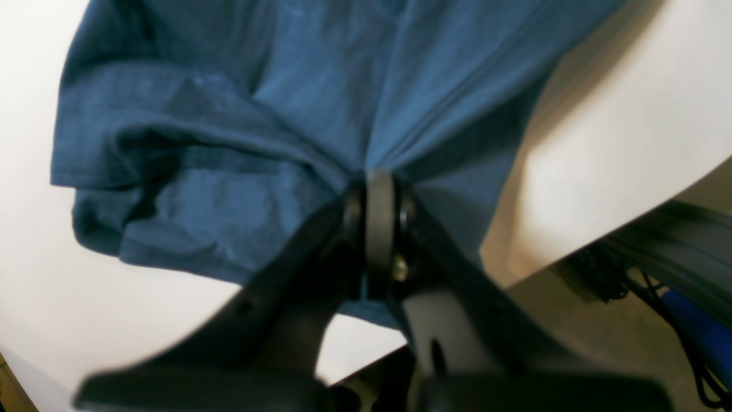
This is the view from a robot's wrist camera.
Do you think the spot at (313,52) or the spot at (350,231) is closer to the camera? -> The spot at (350,231)
camera to the spot at (448,327) distance pls -> Roughly 3 inches
Can you tell how far the spot at (302,186) is from the camera? -> Roughly 6 inches
Please report the distance between the lens and the spot at (590,98). -> Roughly 6 inches
